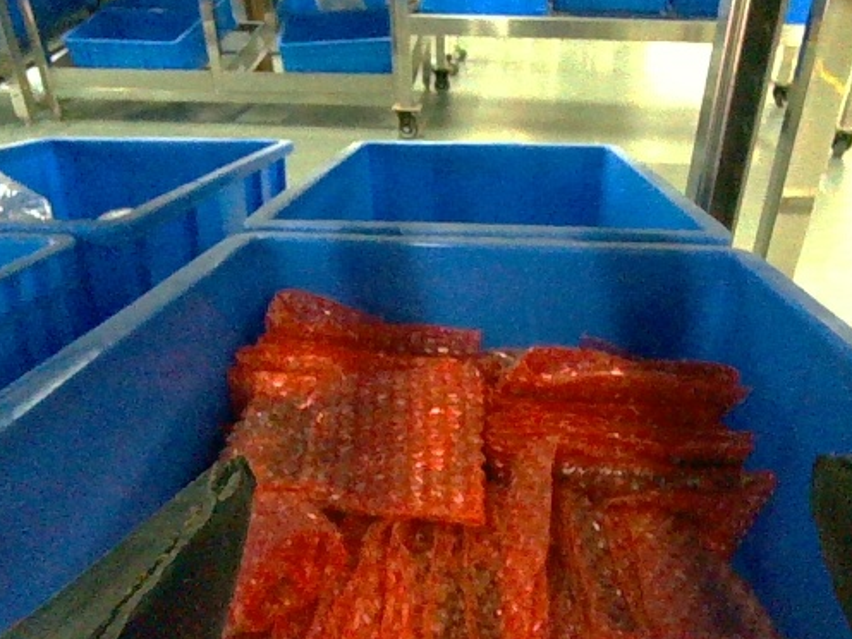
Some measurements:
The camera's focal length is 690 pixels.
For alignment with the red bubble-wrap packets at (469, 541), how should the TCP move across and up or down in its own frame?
0.9 cm left, then 16.1 cm down
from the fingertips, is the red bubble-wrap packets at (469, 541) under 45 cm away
yes
